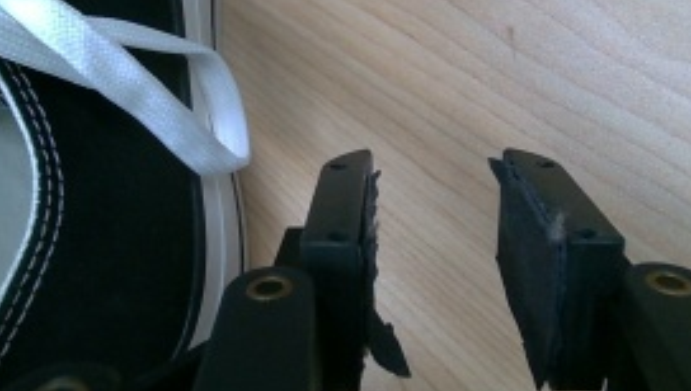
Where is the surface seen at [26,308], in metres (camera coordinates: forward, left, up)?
(0.107, 0.057, -0.020)

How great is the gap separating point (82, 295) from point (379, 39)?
0.10 meters

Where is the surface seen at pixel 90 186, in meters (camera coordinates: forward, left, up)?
(0.119, 0.052, 0.002)

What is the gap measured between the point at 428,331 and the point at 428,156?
5.0 centimetres

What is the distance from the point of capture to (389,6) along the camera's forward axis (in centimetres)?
16.3

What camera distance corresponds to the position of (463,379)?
0.514ft

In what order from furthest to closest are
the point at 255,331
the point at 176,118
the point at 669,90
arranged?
the point at 669,90
the point at 176,118
the point at 255,331

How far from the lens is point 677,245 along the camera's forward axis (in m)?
0.14

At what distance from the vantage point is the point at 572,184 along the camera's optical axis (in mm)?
84

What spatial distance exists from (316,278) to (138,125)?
72 mm

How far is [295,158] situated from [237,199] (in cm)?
2.1

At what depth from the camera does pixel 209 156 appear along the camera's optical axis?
0.422 feet

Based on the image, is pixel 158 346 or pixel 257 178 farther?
pixel 257 178

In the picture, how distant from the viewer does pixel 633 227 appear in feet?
0.48

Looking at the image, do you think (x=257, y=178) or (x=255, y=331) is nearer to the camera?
(x=255, y=331)

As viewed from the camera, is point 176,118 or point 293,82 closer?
point 176,118

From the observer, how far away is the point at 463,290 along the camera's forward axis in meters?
0.16

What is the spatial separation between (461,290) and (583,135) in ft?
0.18

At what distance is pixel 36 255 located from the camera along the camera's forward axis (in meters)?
0.11

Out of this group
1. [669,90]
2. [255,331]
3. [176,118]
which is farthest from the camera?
[669,90]

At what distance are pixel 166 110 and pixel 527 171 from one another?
7.3cm

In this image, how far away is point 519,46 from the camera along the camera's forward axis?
15.5cm

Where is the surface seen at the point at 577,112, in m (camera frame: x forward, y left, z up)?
(0.151, -0.066, 0.023)
